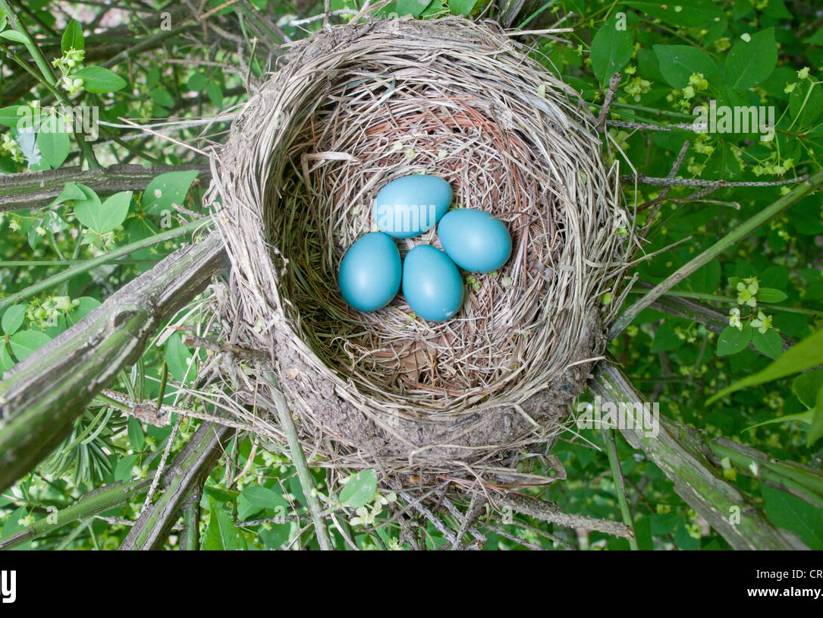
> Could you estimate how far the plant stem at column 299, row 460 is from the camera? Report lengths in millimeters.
About 220mm.
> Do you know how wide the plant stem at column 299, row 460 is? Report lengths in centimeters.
Roughly 0.4cm.
